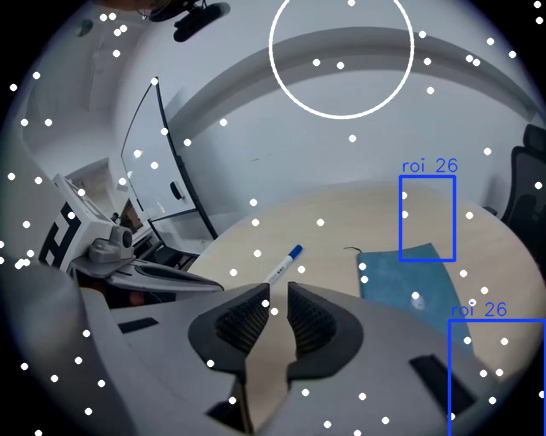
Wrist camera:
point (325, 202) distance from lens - 19.8in.
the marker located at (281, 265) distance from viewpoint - 10.2in.
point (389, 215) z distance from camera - 11.5in.
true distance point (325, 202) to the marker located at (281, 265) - 13.8in.
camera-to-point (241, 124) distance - 26.8in.
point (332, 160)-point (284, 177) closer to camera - Point (332, 160).
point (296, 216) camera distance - 18.3in.
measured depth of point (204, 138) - 31.6in.
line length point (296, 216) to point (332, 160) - 16.5in.
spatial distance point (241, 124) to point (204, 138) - 13.5in.
